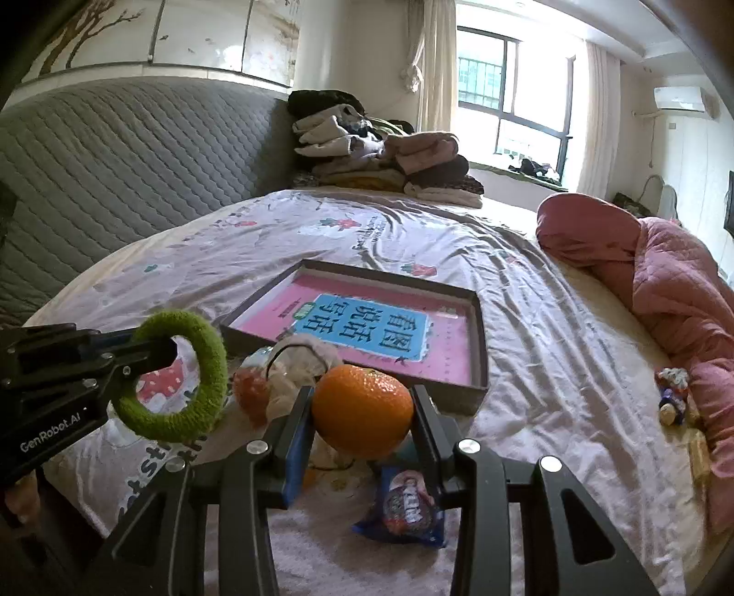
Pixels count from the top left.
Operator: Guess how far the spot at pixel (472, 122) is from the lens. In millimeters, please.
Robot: 2578
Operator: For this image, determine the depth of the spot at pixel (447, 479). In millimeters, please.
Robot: 65
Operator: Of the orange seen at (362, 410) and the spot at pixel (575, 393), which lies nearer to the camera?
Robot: orange seen at (362, 410)
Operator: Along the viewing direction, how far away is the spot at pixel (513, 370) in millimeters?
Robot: 310
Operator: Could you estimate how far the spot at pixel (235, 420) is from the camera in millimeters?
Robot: 232
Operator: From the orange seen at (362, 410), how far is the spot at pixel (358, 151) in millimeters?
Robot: 1427
